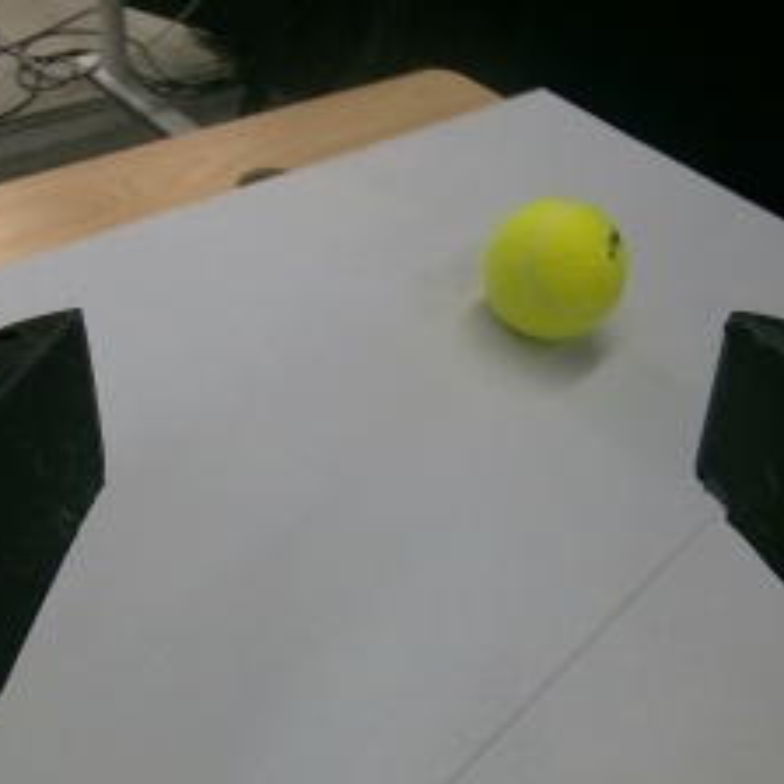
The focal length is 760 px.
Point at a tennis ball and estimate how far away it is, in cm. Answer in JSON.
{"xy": [558, 246], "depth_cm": 33.6}
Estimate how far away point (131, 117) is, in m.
1.91
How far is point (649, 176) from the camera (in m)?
0.52
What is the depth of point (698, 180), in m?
0.53
